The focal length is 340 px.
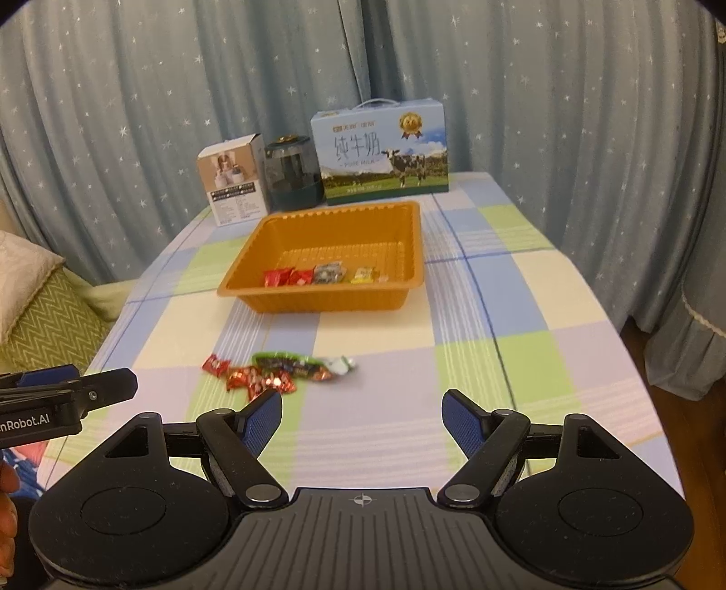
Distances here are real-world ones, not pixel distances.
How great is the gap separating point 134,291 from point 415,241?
575 mm

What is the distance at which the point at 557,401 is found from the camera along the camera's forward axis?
0.30m

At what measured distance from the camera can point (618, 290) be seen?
1049 mm

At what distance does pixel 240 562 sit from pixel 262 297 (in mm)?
423

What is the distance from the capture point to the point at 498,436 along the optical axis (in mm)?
78

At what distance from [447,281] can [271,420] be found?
1.335 ft

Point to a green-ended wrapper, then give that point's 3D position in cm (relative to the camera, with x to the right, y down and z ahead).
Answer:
[300,363], at (-6.9, 5.5, 36.6)

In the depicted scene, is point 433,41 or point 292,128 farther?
point 292,128

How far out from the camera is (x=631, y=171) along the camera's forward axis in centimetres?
78.0

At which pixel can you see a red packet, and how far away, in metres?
(216, 364), 0.393 metres

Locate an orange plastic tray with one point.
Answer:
(411, 259)

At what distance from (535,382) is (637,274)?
106.9 centimetres

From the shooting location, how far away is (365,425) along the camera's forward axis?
0.33 meters

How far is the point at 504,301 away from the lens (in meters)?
0.43

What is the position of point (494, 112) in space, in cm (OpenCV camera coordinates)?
(35.2, -54.0, 74.5)

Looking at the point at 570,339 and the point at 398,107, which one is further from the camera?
the point at 398,107

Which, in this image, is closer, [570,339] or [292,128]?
[570,339]

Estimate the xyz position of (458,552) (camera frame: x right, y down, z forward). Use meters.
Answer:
(0.015, 0.037, 0.042)

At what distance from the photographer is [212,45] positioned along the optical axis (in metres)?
0.63

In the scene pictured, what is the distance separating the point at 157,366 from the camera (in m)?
0.43
